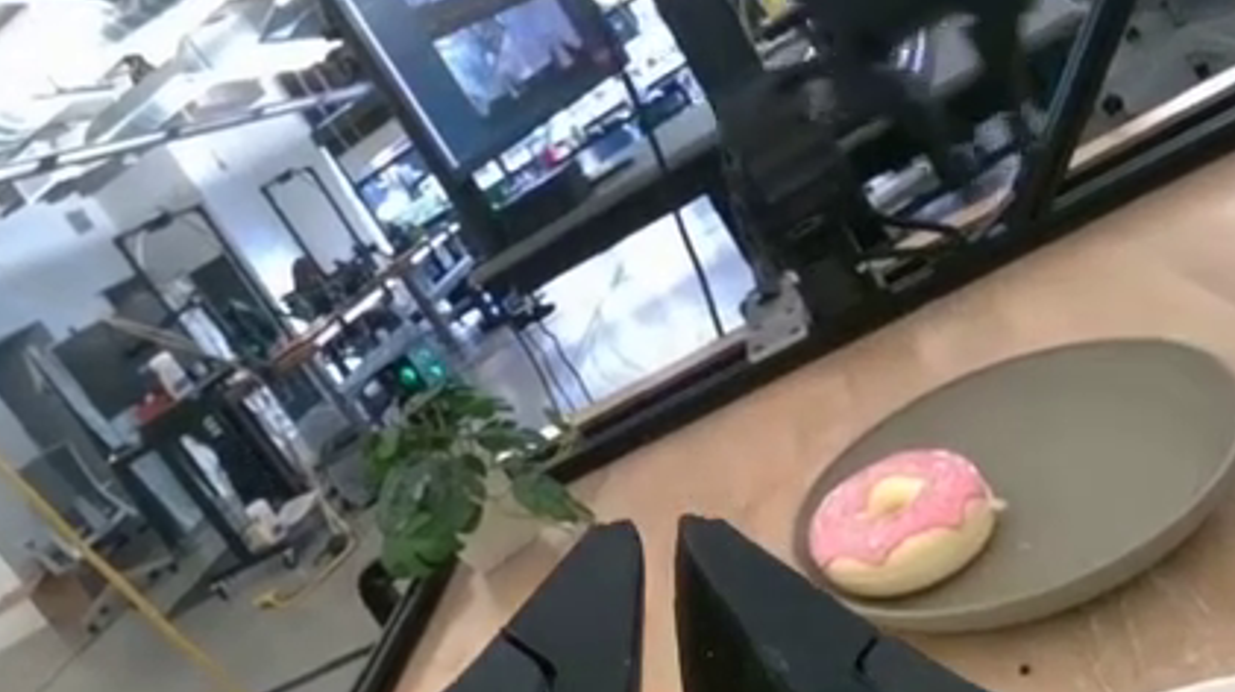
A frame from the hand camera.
**Question:** For the pink iced donut, is its width over 5 centimeters? True or false?
**Answer:** true

